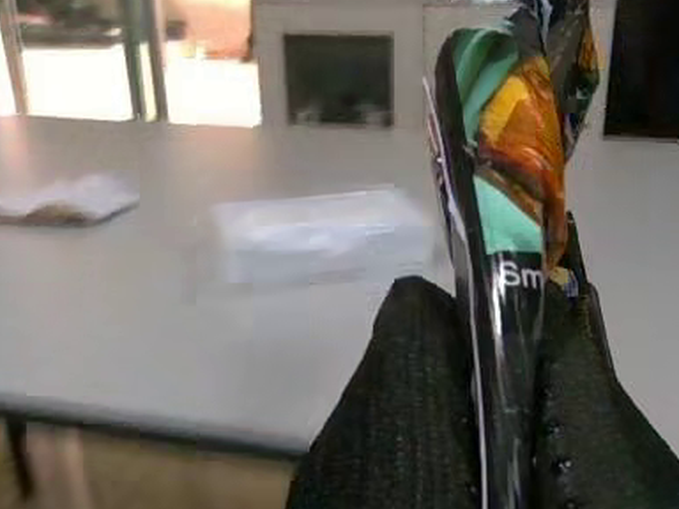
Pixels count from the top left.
In terms of depth, which comes first from the camera: the surface at (234, 409) or the snack wrapper seen at (511, 115)?
A: the snack wrapper seen at (511, 115) B: the surface at (234, 409)
A
In terms of depth, which comes first from the camera: the surface at (626, 432) or the surface at (80, 416)?
A: the surface at (626, 432) B: the surface at (80, 416)
A
In terms of depth, which comes first from the camera: the surface at (480, 296) or the surface at (29, 423)?
A: the surface at (29, 423) B: the surface at (480, 296)
B
In terms of depth, which comes first from the camera: the surface at (543, 163) or the surface at (326, 430)?
A: the surface at (543, 163) B: the surface at (326, 430)
B
How far is the surface at (80, 416) away from the snack wrapper seen at (511, 115)?
A: 45.1 cm B: 28.7 cm
B
From the surface at (480, 296), how far is the surface at (326, 430)?
A: 0.6 cm B: 1.1 cm C: 4.4 cm D: 2.2 cm
D
What is the Euclidean distance between the surface at (626, 432) and the surface at (234, 409)?
A: 39.5 cm B: 19.4 cm C: 27.7 cm
C
Please estimate how far the surface at (543, 163) lies from the surface at (29, 423).
A: 31.1 cm B: 15.5 cm C: 62.3 cm
A
